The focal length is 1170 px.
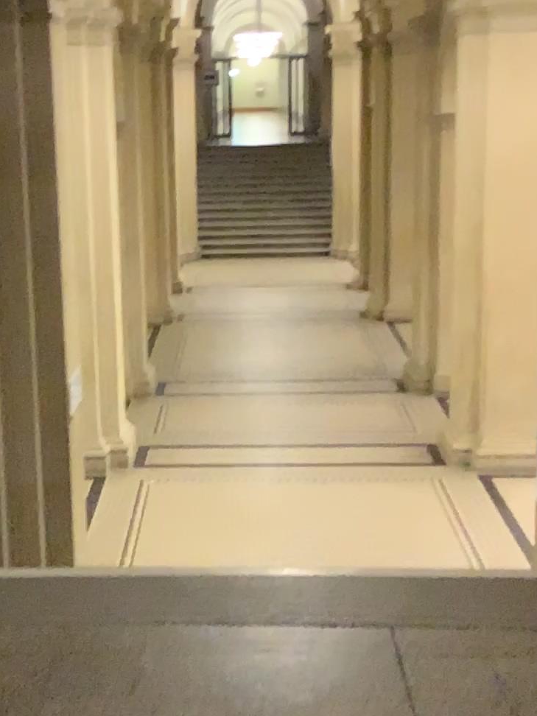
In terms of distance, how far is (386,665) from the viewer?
2.72 meters

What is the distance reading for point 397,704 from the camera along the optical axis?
2.55 meters

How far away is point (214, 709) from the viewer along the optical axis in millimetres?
2508

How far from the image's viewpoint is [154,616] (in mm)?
2926

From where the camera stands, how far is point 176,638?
111 inches
